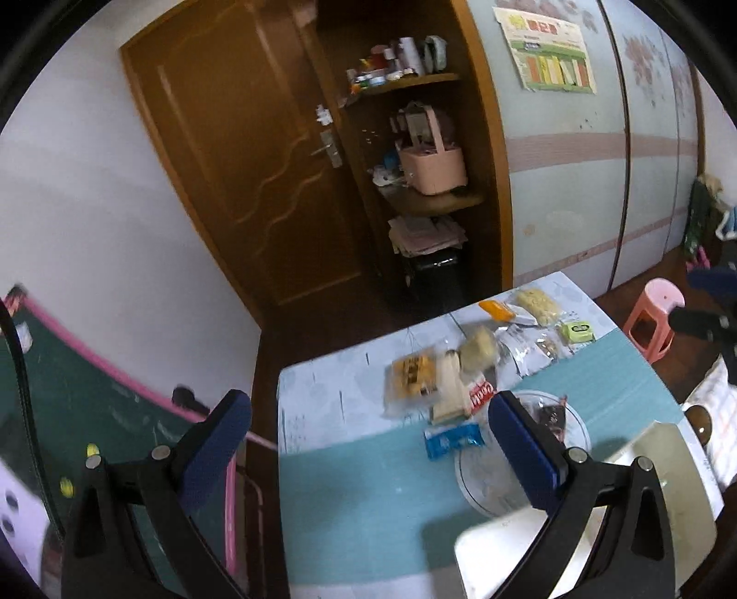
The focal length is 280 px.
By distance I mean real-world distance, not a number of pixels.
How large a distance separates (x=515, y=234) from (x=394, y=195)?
1.562ft

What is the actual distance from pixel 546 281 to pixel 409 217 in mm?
867

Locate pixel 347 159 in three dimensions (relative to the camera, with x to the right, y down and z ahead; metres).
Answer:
(-0.089, -0.714, 1.192)

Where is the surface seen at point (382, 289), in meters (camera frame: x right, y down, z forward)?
(0.091, -0.133, 1.647)

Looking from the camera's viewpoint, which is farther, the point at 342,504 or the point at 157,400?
the point at 157,400

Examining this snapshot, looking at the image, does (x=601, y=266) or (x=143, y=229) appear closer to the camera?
(x=143, y=229)

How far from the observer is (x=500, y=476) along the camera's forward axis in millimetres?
302

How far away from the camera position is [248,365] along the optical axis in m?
1.416

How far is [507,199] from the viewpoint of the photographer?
75.3cm

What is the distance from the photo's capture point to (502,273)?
0.937 m

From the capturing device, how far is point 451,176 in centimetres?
85.5

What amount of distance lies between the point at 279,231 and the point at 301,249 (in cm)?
16.1

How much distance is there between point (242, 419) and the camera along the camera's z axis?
3.82 inches

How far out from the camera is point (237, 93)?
0.893 metres

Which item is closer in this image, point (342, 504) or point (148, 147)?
point (342, 504)

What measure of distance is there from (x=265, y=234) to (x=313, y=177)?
386 mm

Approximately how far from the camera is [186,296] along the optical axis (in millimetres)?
1056
